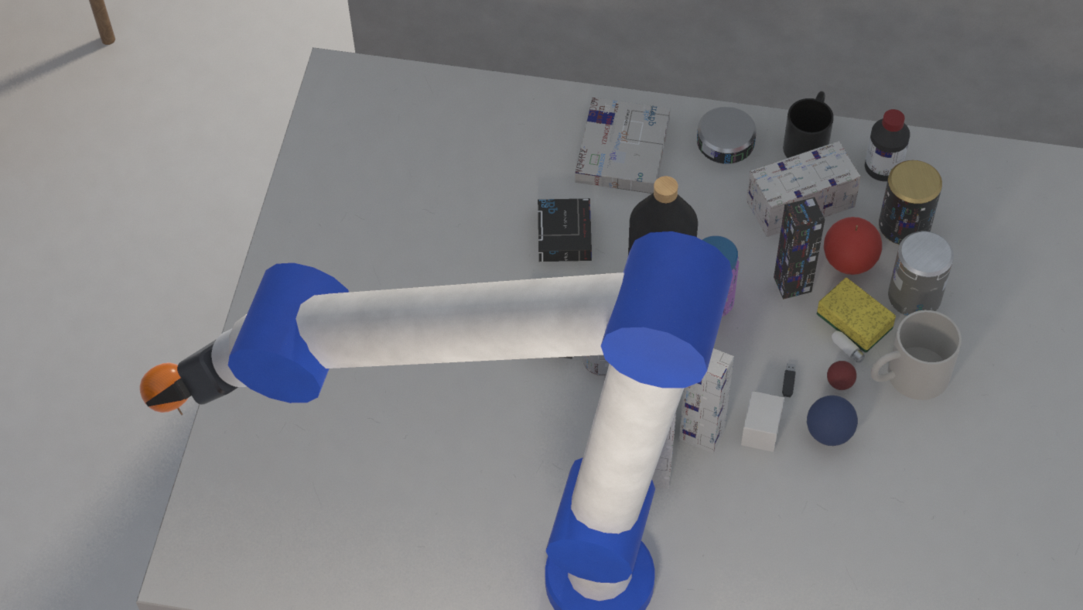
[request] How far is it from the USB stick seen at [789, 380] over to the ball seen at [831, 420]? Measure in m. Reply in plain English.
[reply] Just about 0.11 meters.
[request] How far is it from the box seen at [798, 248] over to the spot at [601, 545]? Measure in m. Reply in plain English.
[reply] Just about 0.57 meters.
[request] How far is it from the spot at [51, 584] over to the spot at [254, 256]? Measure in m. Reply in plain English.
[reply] Just about 0.84 meters.
